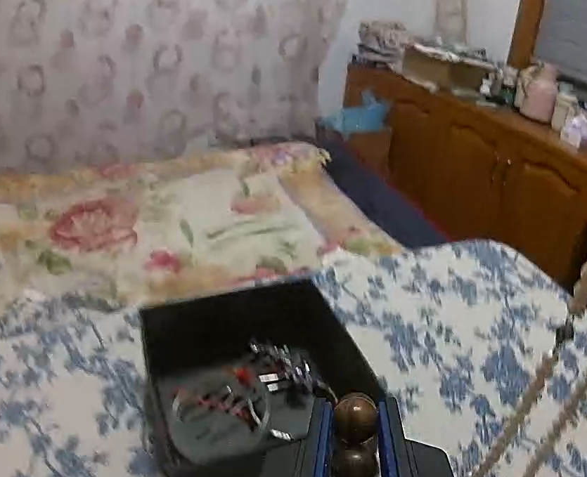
Distance from camera: which is greater, point <375, 393> or point <84, 205>?
Answer:
Measured from the camera, the farther of point <375, 393> and point <84, 205> is point <84, 205>.
Next, the distance between point <372, 291> and point <429, 152>. [millimeters]
Answer:
The estimated distance from point <429, 152> to point <372, 291> is 1519 millimeters.
Give me the range from the camera to point <541, 123>. [millimeters]
Answer:
The image puts point <541, 123> at a depth of 1484 millimeters.
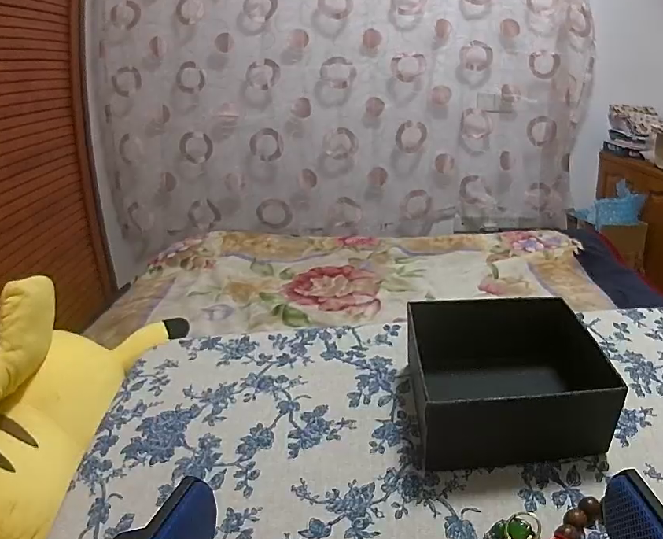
Distance from camera: which is greater, point <56, 449> or point <335, 289>?
Answer:
Measured from the camera, the farther of point <56, 449> and point <335, 289> is point <335, 289>.
Next, the distance between point <141, 125> and point <338, 386>. [millimeters]
Answer:
The estimated distance from point <338, 386> to point <141, 125> is 2050 millimeters.
Give me the range from the camera to point <141, 125>. [millimeters]
Answer:
The image puts point <141, 125> at a depth of 2052 millimeters.
